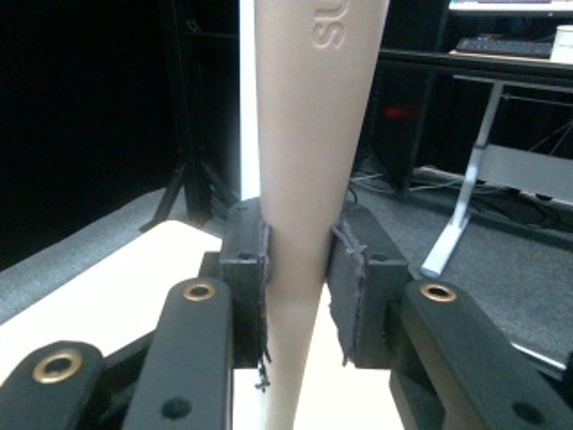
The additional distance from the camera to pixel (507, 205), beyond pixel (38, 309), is 1.34m.
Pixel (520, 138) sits 1.66m from the camera.
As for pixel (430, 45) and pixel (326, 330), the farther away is pixel (430, 45).
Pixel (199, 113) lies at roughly 1.37m from the camera.
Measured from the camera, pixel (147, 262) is 0.56m away.
